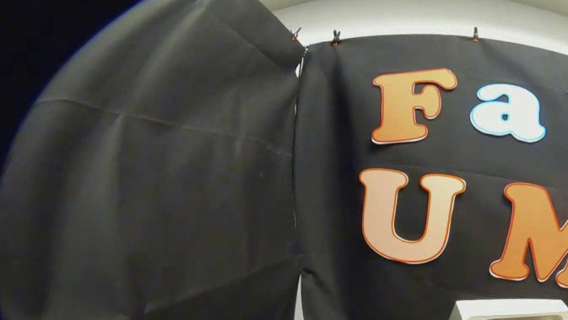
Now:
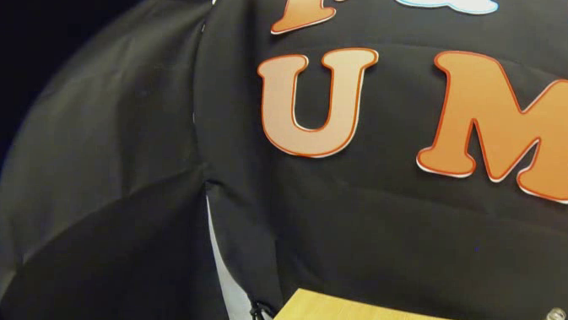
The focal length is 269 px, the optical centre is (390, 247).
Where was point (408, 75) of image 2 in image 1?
[485, 201]
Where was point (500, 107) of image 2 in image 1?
[546, 227]
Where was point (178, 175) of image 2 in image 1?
[281, 259]
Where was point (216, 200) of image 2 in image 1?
[308, 287]
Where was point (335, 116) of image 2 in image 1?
[430, 233]
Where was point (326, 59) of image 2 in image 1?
[424, 181]
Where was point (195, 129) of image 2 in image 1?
[294, 220]
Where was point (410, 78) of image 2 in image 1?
[486, 204]
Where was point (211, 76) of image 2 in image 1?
[312, 174]
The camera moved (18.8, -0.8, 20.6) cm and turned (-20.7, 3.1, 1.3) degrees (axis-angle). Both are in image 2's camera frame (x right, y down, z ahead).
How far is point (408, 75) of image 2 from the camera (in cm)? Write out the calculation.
Match in image 1: (485, 201)
Lens distortion: too large to triangulate
Depth ≈ 42.5 cm
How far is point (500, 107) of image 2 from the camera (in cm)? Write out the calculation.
Match in image 1: (546, 227)
Lens distortion: too large to triangulate
Depth ≈ 41.8 cm
